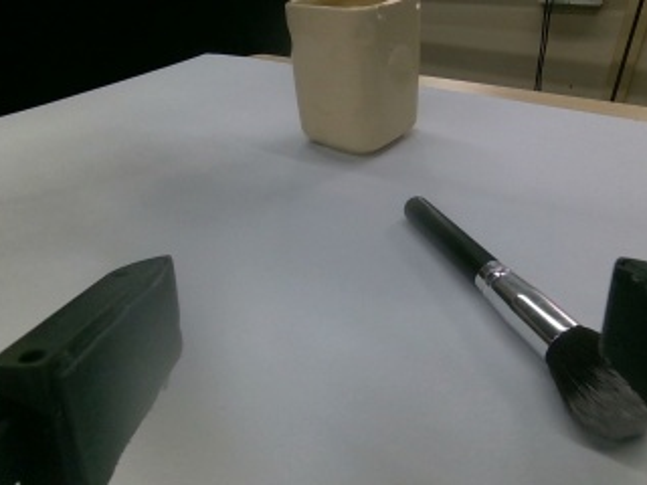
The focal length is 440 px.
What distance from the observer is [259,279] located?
24.3 cm

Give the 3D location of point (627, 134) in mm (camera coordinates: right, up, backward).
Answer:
(249, 89, -342)

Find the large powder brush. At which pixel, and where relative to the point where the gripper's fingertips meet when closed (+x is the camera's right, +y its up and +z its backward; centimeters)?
(516, 304), offset (6.9, -2.1, -7.5)

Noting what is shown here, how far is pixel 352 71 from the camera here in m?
0.31

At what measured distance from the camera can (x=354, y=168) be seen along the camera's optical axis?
0.34 meters

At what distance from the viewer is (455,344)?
19.2 centimetres

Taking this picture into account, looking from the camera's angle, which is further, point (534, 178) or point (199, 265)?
point (534, 178)

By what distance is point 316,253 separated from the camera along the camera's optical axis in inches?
10.09

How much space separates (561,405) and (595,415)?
0.056 feet

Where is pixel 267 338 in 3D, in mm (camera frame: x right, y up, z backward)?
(-26, -45, -207)

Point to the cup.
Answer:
(356, 69)

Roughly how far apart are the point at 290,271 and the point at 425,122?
0.23 m

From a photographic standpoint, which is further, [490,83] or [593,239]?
[490,83]

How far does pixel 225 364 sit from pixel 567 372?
13.9 cm

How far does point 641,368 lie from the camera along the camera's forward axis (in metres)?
0.08

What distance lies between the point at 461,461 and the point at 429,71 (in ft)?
5.36

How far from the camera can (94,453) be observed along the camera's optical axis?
0.209 feet

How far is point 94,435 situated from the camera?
0.209ft

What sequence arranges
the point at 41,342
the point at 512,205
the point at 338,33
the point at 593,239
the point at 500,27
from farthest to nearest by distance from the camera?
1. the point at 500,27
2. the point at 338,33
3. the point at 512,205
4. the point at 593,239
5. the point at 41,342
